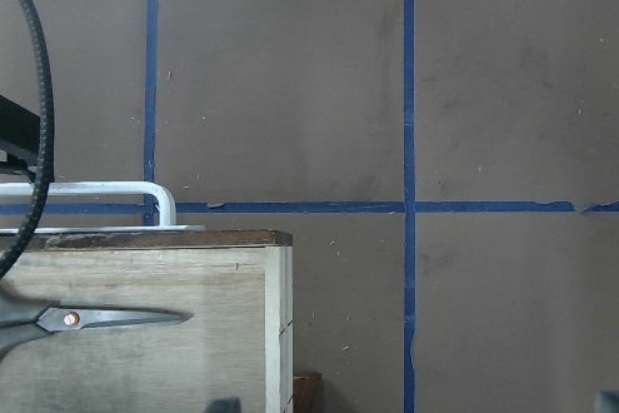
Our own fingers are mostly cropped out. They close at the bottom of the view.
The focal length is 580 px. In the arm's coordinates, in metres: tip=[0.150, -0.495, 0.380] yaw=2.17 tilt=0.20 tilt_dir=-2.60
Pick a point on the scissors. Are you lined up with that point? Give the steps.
Scissors: pixel (3, 322)
Spot straight below the gripper: (384, 301)
Gap right in the image ~ -0.229 m
Gap up in the image ~ 0.007 m, ignoring height (the point only appears below the landing spot because of the viewpoint)
Image right, in the arm's axes = (cos(yaw), sin(yaw)) = (cos(2.17), sin(2.17)) = (-0.564, 0.826)
Image up, in the arm's axes = (-sin(yaw), cos(yaw)) = (-0.826, -0.564)
Move = gap right * image right + gap up * image up = -0.229 * (-0.564, 0.826) + 0.007 * (-0.826, -0.564) = (0.123, -0.193) m
Target = tip + move = (0.150, -0.495) + (0.123, -0.193) = (0.273, -0.688) m
Length of the move = sqrt(0.123**2 + (-0.193)**2) = 0.229 m
Lined up (within 0.02 m)? 0.229 >= 0.02, so no
